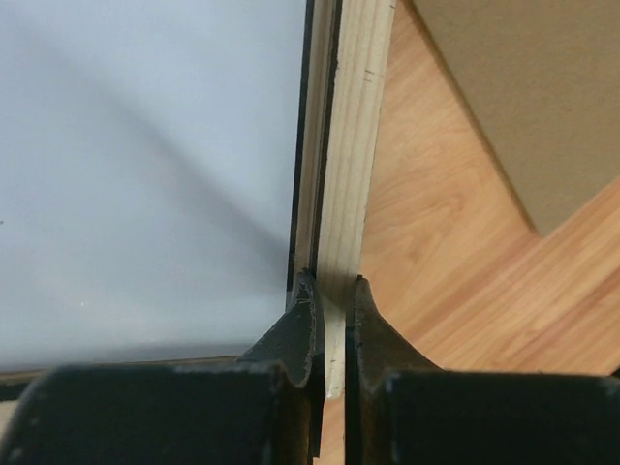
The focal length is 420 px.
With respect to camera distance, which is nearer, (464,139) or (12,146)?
(12,146)

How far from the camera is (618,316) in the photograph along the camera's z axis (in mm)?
217

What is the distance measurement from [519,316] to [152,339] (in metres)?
0.168

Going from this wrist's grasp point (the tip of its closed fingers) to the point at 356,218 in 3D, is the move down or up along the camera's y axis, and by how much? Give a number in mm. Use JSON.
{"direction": "up", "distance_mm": 23}

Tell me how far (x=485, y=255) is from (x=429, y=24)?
3.89 inches

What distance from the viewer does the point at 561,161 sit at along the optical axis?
6.76 inches

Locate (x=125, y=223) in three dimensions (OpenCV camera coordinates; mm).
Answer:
(-62, -3, 145)

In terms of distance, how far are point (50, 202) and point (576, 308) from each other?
0.237m

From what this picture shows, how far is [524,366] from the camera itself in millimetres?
215

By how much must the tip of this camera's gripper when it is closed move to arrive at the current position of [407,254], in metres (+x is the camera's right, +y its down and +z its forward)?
(0.031, -0.010, 0.023)

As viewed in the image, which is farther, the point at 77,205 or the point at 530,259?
the point at 530,259

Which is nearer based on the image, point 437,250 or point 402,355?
point 402,355

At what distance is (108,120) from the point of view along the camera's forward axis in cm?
13.2

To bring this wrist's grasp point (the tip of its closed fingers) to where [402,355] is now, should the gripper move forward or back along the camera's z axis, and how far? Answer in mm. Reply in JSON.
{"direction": "back", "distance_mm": 69}

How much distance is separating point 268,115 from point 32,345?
118mm

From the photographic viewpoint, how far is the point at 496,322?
7.80 inches

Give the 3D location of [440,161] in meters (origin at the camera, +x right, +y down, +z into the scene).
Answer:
(0.051, -0.028, 0.160)

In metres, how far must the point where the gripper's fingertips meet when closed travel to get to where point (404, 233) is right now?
0.039

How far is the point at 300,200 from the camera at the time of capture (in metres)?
0.152

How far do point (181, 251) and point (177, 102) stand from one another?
0.168ft

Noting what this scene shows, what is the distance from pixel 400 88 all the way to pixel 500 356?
0.147 m

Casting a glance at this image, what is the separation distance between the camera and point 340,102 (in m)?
0.113

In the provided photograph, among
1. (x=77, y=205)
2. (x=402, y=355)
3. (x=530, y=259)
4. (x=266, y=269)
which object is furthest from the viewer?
(x=530, y=259)

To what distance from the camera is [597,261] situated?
0.651 ft

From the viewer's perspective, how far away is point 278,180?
0.489 ft

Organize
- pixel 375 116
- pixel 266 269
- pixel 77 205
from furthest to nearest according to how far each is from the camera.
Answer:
pixel 266 269 → pixel 77 205 → pixel 375 116

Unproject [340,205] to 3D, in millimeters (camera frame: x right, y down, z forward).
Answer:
(9, -8, 124)
